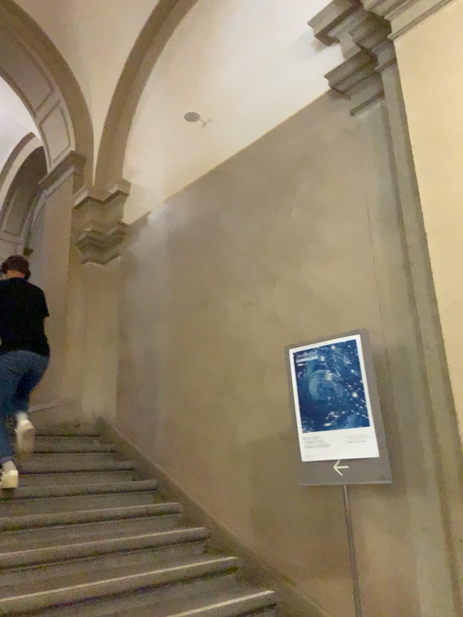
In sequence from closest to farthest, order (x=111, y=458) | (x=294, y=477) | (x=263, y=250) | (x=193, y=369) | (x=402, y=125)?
(x=402, y=125) < (x=294, y=477) < (x=263, y=250) < (x=193, y=369) < (x=111, y=458)

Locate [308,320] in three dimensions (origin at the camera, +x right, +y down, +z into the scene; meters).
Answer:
(0.48, 0.09, 3.27)

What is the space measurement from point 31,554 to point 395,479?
81.1 inches

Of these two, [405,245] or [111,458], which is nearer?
[405,245]

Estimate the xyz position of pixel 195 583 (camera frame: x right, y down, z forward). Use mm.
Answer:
(-223, 1664, 3090)

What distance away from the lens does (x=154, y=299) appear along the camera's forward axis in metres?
4.66

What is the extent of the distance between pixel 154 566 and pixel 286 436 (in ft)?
3.63

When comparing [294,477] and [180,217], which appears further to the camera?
[180,217]

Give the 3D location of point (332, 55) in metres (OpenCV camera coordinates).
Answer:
(0.68, -1.71, 3.49)

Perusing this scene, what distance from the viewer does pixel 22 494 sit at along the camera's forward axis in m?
3.48

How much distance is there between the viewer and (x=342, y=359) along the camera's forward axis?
8.51 feet

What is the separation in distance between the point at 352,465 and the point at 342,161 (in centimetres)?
187

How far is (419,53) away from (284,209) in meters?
1.33

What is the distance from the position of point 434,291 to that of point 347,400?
68cm

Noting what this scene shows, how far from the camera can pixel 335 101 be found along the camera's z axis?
3.39 metres

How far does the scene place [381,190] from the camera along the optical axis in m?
2.96

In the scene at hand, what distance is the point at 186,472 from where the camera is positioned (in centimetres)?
391

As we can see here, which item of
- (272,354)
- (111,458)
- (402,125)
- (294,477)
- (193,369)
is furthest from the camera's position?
(111,458)

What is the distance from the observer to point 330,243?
3.22 metres

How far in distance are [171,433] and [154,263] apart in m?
1.59

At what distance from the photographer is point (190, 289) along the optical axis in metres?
4.27

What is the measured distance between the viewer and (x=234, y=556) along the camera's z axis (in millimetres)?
3330

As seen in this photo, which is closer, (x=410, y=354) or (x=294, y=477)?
(x=410, y=354)
